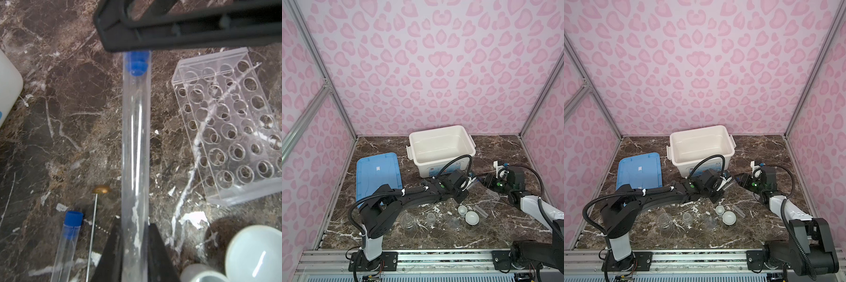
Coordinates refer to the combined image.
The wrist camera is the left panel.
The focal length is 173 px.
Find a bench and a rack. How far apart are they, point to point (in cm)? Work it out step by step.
Bench: pixel (67, 101), depth ≈ 20.0 cm
Rack: pixel (235, 130), depth ≈ 19.3 cm
Gap across the image ≈ 19.4 cm
Depth gap = 20.0 − 19.3 = 0.7 cm
Distance = √(gap across the image² + depth gap²) = √(19.4² + 0.7²) = 19.4 cm
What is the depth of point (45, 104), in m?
0.199
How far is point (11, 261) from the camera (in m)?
0.159
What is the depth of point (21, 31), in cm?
22.4
